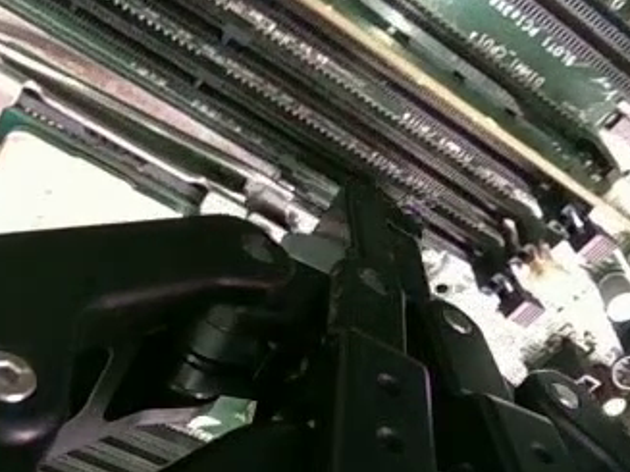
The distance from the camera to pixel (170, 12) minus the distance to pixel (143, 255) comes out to 4.0 centimetres.
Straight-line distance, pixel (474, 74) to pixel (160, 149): 6.3 centimetres.
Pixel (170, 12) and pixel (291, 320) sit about 6.3 centimetres from each other.
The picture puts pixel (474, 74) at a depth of 14.7 centimetres.
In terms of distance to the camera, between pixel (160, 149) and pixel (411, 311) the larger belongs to pixel (160, 149).
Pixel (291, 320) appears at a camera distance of 11.2 centimetres.
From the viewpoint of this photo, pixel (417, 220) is 16.3 centimetres away.
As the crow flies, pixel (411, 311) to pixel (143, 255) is 4.8 centimetres.
